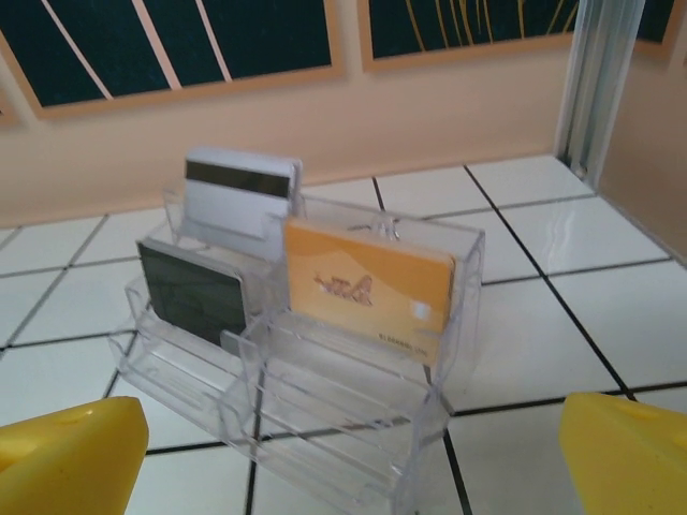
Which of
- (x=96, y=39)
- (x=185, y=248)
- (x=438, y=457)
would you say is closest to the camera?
(x=438, y=457)

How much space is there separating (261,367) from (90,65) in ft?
1.218

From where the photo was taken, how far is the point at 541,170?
434mm

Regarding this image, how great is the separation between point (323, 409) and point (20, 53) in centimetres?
45.4

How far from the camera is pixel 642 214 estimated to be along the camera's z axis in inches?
15.56

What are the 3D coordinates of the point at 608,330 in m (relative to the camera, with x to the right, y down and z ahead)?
(0.162, 0.042, 0.257)

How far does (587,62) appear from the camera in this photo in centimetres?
43.4

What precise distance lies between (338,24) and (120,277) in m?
0.316

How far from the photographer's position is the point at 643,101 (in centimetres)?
39.9

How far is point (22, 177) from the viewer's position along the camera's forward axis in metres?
0.477

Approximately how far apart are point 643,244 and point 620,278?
0.166 ft

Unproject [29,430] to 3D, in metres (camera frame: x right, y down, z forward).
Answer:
(-0.056, 0.030, 0.074)

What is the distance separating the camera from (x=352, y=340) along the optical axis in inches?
8.50

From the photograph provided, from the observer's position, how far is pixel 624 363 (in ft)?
0.780

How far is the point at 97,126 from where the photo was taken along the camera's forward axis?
0.452 metres

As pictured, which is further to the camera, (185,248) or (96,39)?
(96,39)

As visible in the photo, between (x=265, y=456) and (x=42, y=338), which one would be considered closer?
(x=265, y=456)
